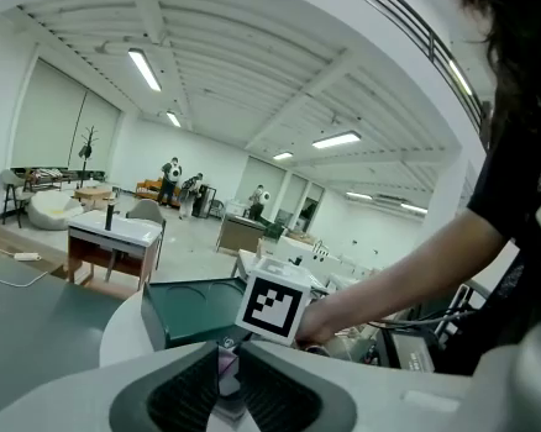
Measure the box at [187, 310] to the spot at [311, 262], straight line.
4.19 m
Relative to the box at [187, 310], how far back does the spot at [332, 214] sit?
5.01 m
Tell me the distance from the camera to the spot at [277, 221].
5.07 m
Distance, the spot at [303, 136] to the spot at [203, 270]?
3.49 m
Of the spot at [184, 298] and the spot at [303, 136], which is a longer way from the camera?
the spot at [303, 136]
